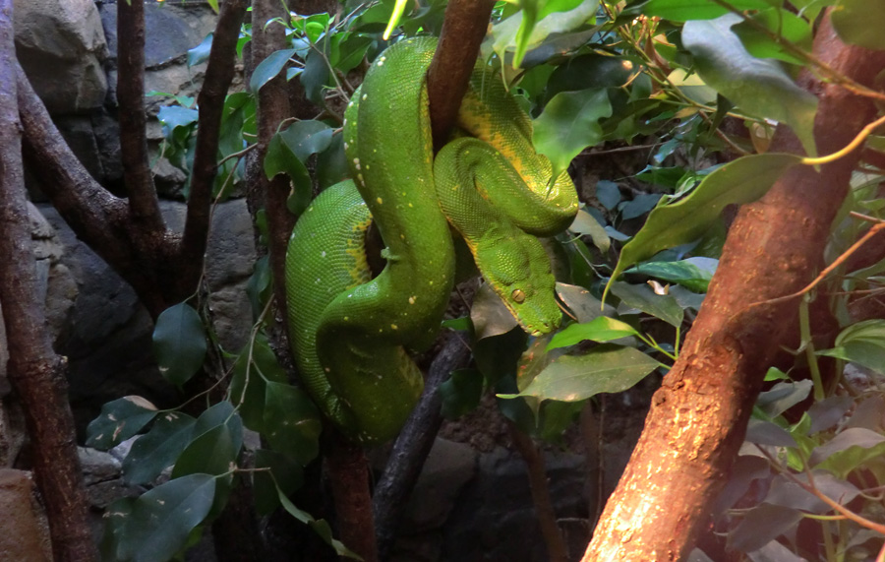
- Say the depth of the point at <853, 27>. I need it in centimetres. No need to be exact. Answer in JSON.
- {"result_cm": 39}
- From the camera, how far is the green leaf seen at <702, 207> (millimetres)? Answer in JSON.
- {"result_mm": 418}
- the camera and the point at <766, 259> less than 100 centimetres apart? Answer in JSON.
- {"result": true}
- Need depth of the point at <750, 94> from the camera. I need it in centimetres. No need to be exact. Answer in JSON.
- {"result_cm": 39}
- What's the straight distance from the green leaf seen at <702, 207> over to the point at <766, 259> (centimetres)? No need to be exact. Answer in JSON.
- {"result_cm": 5}
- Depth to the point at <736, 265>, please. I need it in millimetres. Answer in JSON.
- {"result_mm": 450}
